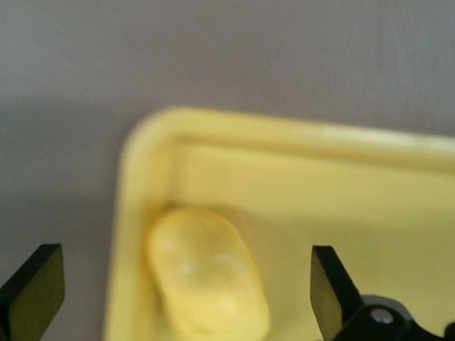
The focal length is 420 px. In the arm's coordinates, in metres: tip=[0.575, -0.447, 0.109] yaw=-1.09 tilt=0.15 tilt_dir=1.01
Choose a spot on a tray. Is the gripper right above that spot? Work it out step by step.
Tray: pixel (442, 226)
Going straight down, the gripper lands at: (209, 221)
Offset right in the picture ≈ 0.151 m
Offset up in the picture ≈ -0.010 m
Picture right, in the arm's axes = (cos(yaw), sin(yaw)) = (cos(-1.09), sin(-1.09)) = (0.462, -0.887)
Picture up, in the arm's axes = (-sin(yaw), cos(yaw)) = (0.887, 0.462)
Move = offset right × picture right + offset up × picture up = 0.151 × (0.462, -0.887) + (-0.010) × (0.887, 0.462) = (0.061, -0.139) m
Target = tip + move = (0.575, -0.447) + (0.061, -0.139) = (0.636, -0.586) m
Distance to move = √(0.061² + (-0.139)²) = 0.152 m
Lined up (within 0.02 m)? 0.152 ≥ 0.02, so no
